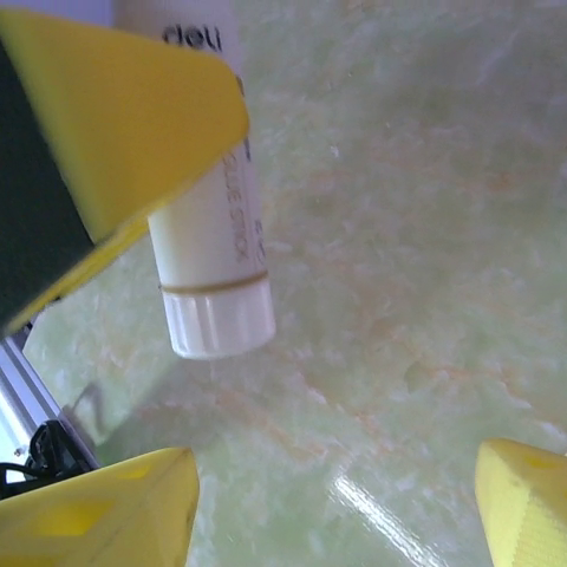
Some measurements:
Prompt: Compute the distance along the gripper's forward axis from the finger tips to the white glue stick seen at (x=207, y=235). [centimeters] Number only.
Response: 2.2

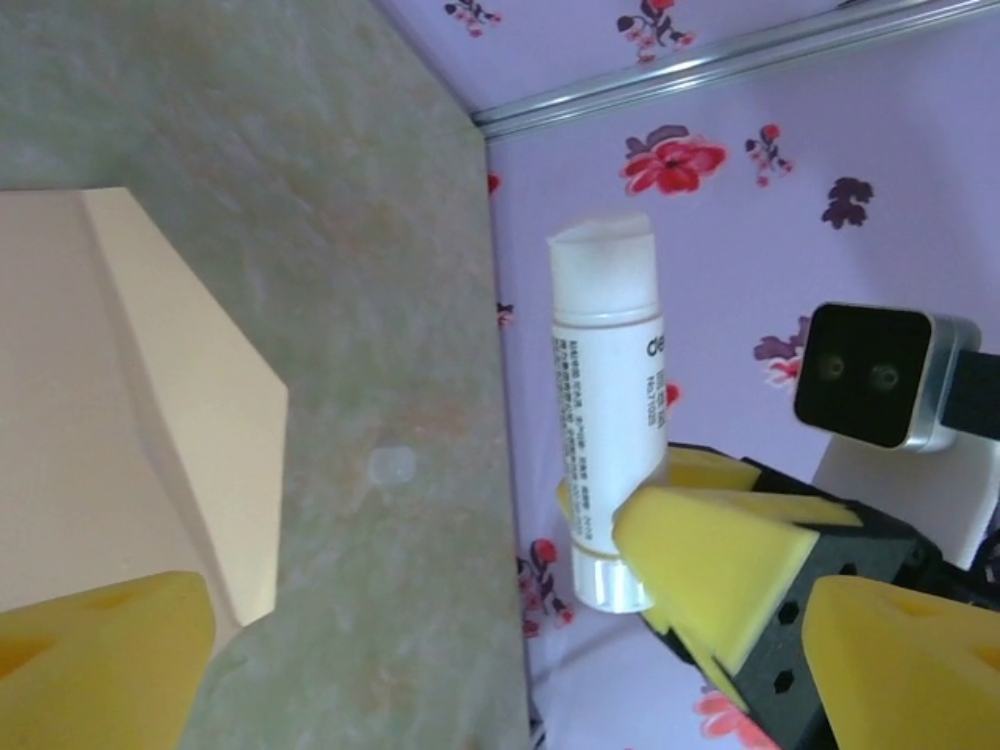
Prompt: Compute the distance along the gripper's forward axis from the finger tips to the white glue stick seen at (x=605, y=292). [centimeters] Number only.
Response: 5.1

